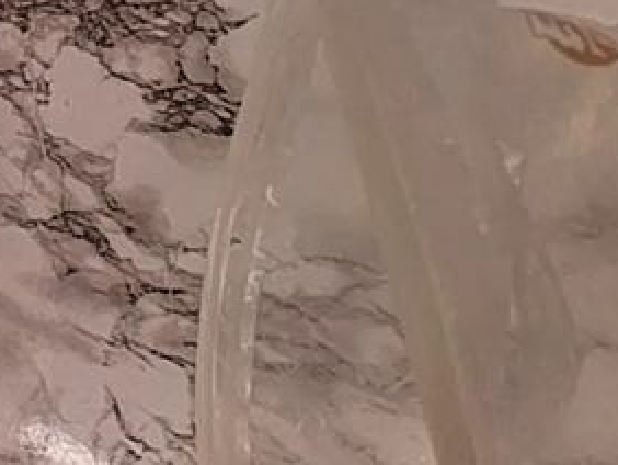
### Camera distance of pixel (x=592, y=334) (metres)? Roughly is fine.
0.26m

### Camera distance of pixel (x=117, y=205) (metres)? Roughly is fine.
0.33m

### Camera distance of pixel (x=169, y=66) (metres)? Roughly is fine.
0.32m

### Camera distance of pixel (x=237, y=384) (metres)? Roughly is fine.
0.30m

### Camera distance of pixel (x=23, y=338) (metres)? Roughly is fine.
0.34m

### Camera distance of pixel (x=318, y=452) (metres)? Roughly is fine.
0.29m

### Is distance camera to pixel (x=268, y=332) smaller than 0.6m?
Yes

